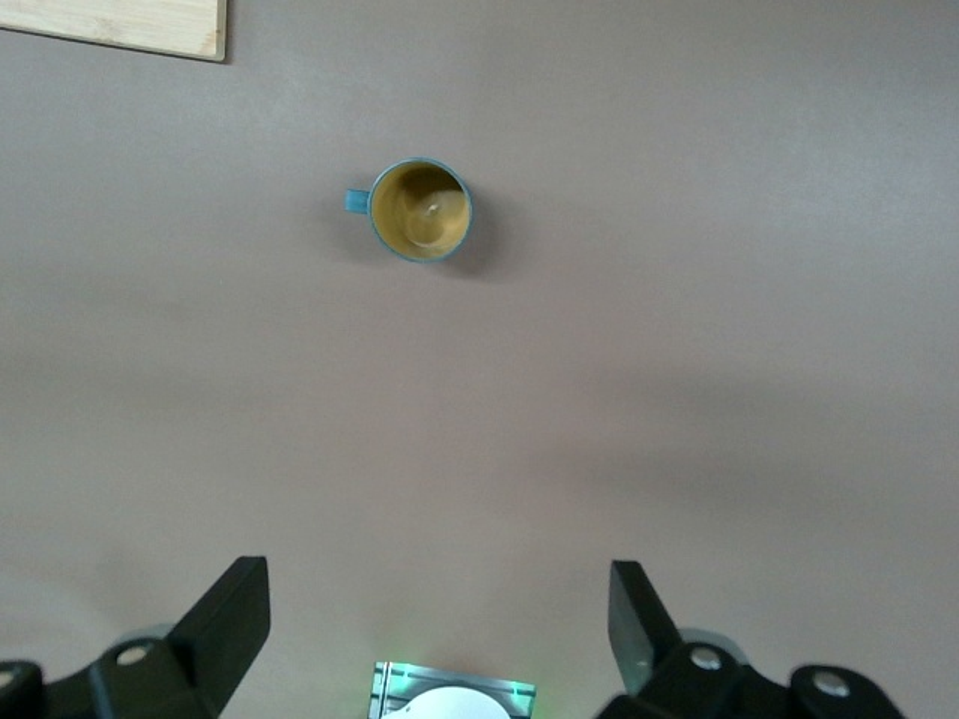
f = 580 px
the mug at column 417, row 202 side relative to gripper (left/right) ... left
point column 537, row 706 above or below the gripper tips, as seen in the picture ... below
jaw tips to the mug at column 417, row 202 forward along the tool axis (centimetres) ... 41.5
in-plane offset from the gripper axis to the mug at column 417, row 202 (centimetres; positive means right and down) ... -4.9, -16.6
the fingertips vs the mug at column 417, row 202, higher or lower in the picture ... lower
